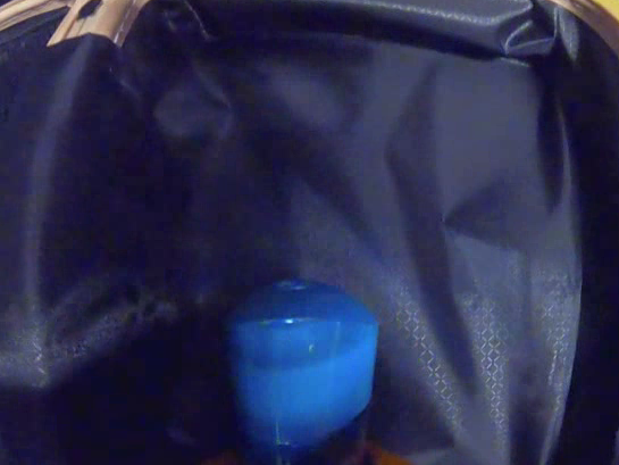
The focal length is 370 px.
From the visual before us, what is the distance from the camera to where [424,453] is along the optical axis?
0.387 ft

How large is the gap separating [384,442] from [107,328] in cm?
11.5

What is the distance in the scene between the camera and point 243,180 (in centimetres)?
14.4

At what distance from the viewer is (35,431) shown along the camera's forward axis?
6.6 cm

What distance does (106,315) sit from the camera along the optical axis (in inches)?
3.85

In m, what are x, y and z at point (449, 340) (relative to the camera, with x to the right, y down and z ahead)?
(0.055, 0.046, 0.129)

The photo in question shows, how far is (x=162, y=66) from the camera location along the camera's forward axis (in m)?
0.13

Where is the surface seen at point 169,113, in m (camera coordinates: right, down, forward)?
(-0.059, -0.060, 0.141)

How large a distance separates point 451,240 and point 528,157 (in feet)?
0.21

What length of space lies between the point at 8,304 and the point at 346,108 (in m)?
0.15

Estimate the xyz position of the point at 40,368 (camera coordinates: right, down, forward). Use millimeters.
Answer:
(-72, 37, 70)

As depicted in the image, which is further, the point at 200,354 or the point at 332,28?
the point at 332,28

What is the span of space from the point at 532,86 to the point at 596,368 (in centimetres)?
15.9

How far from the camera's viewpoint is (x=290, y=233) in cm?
13.9

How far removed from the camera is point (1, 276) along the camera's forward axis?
0.07 m

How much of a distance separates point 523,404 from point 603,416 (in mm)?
41

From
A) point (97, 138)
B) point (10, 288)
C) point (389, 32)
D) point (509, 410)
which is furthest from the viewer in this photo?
point (389, 32)

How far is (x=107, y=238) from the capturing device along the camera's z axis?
0.10m

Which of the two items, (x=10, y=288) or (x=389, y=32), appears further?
(x=389, y=32)

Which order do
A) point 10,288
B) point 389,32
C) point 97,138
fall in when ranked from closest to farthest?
point 10,288, point 97,138, point 389,32

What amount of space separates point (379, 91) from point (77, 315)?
0.498ft

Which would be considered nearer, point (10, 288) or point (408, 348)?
point (10, 288)

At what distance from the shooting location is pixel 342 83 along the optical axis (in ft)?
0.50
